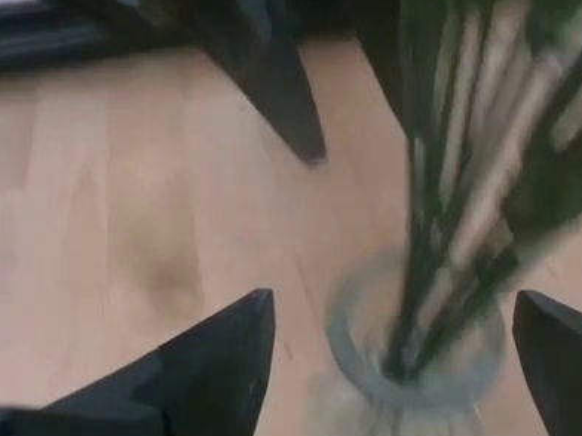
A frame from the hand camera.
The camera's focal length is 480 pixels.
fingertips to the vase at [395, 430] under 0.048 m? No
